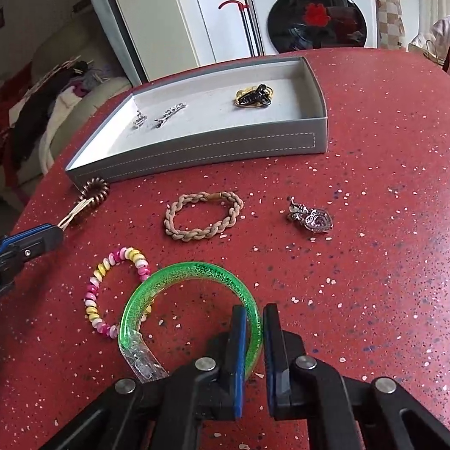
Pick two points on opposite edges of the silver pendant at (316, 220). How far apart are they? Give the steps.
Actual size ≈ 3.2 cm
Endpoints: (288, 210), (332, 226)
Size in the image = sqrt((332 - 288)^2 + (226 - 210)^2) = 47 px
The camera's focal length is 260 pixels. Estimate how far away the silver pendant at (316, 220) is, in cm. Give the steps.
Distance from the camera = focal length * actual size / size in the image = 260 * 3.2 / 47 = 17.7 cm
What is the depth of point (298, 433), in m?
0.10
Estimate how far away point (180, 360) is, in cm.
13.9
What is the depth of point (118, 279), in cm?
18.0
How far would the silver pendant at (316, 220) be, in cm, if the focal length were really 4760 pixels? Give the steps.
Distance from the camera = focal length * actual size / size in the image = 4760 * 3.2 / 47 = 324.1 cm
